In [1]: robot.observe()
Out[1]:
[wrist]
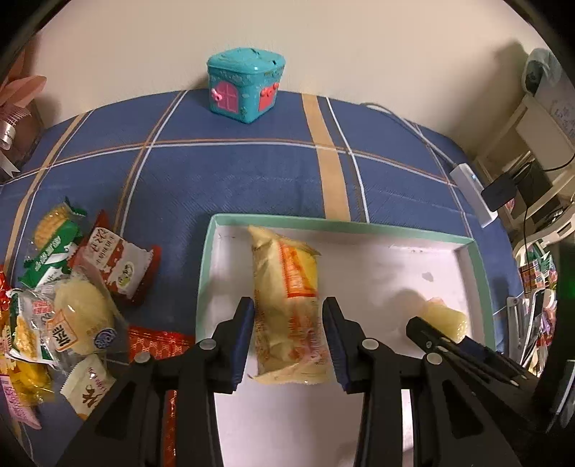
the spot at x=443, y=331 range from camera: 13.4 cm
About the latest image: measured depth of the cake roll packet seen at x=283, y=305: 11.1 cm
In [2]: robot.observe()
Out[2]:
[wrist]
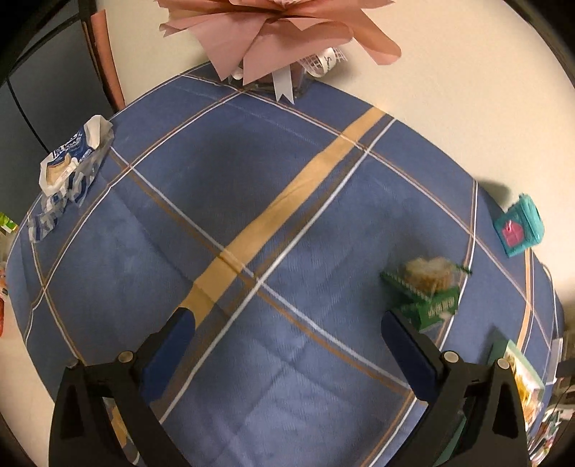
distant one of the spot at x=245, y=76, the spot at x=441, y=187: the spot at x=441, y=187
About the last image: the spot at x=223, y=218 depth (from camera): 21.1 cm
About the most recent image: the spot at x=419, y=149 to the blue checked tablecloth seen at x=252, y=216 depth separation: 7.7 cm
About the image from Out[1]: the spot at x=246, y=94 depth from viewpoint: 20.5 cm
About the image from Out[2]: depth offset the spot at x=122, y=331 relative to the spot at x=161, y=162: -7.7 cm
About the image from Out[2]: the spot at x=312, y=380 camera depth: 16.2 cm
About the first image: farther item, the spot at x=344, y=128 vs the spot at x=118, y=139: the spot at x=344, y=128
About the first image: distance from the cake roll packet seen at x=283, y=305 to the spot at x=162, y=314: 9.8 cm
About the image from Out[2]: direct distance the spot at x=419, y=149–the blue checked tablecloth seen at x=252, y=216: 29.5 cm
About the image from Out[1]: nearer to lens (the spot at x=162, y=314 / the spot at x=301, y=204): the spot at x=162, y=314
